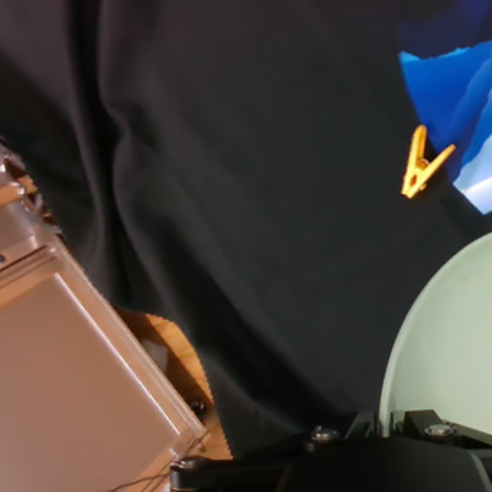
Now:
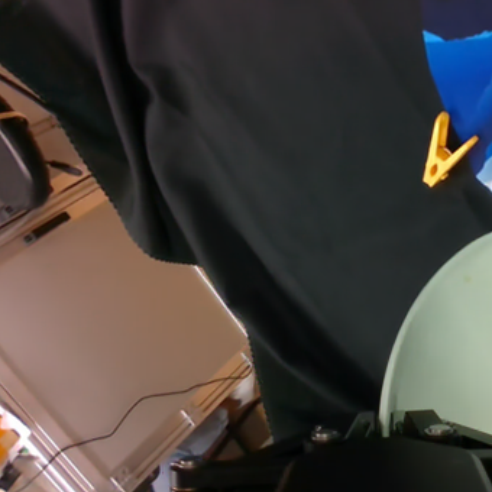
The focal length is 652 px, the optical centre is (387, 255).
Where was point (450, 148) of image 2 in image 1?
[428, 158]
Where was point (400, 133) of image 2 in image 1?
[377, 151]
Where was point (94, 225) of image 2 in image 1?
[16, 314]
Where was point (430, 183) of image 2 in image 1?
[409, 194]
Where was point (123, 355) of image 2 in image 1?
[42, 455]
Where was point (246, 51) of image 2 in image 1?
[225, 83]
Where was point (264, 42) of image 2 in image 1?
[243, 73]
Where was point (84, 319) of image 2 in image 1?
[0, 416]
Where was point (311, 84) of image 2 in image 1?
[290, 110]
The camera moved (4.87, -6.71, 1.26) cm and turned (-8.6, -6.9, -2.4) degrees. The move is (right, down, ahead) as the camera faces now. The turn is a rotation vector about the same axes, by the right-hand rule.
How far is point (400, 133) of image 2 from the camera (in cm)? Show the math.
Same point in image 1: (377, 151)
Lens distortion: small
Corrected for the turn = (377, 151) rotated by (8.6, 6.9, 2.4) degrees = (464, 48)
Parallax in y = 48 - 133 = -85 px
Pixels from centre = 48 - 255 = -207 px
Depth = (focal length * move down - pixels from centre * move ahead) / parallax = (652 * (-6.71) - (-207) * 1.26) / (-85) = (-4374.92 - (-260.82)) / (-85) = -4114.1 / (-85) = 48.4 cm
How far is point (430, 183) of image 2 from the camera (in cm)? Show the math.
Same point in image 1: (409, 194)
Lens distortion: small
Corrected for the turn = (409, 194) rotated by (8.6, 6.9, 2.4) degrees = (495, 94)
Parallax in y = 94 - 183 = -89 px
Pixels from centre = 94 - 255 = -161 px
Depth = (focal length * move down - pixels from centre * move ahead) / parallax = (652 * (-6.71) - (-161) * 1.26) / (-89) = (-4374.92 - (-202.86)) / (-89) = -4172.06 / (-89) = 46.9 cm
